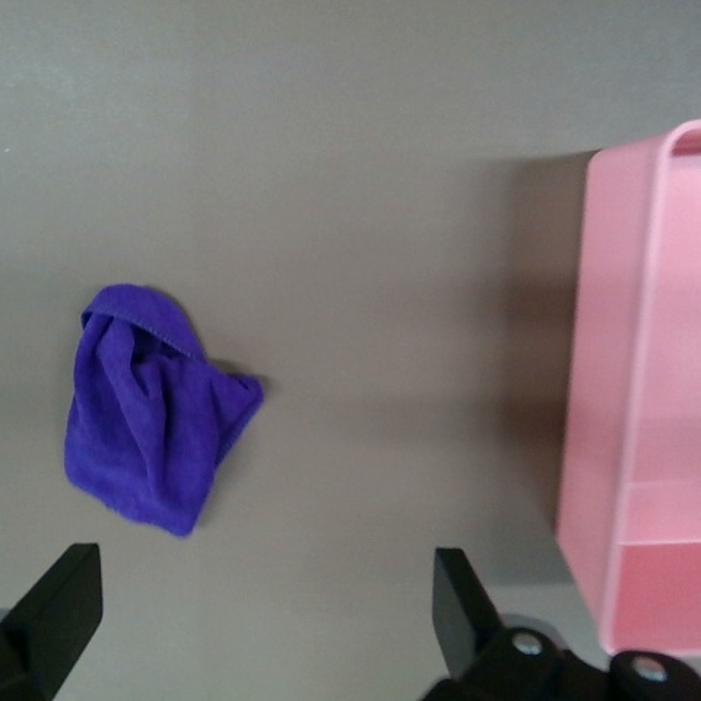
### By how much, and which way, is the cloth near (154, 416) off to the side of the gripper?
I'd say 8.8 cm left.

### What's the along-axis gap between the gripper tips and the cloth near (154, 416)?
20.3 cm from the fingertips.

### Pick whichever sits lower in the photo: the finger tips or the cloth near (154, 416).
In the photo, the finger tips appear lower than the cloth near (154, 416).

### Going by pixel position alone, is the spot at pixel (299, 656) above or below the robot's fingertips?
The spot at pixel (299, 656) appears below the robot's fingertips in the picture.

